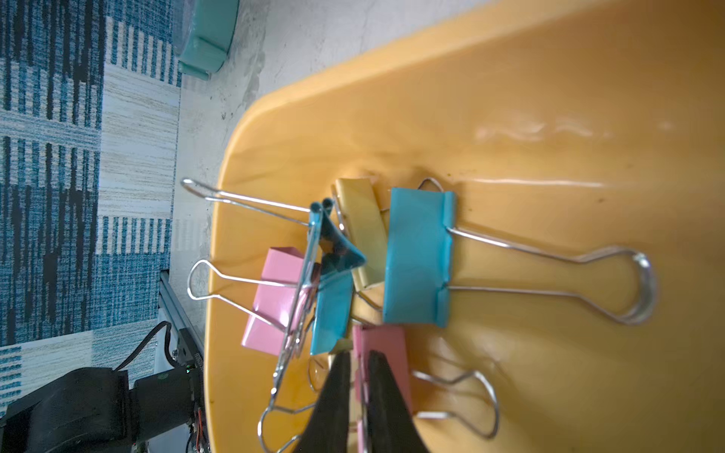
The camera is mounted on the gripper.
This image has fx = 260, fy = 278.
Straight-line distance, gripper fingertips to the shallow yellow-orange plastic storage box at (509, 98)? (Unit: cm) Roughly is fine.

9 cm

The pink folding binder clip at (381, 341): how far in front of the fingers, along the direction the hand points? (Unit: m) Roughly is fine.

0.01 m

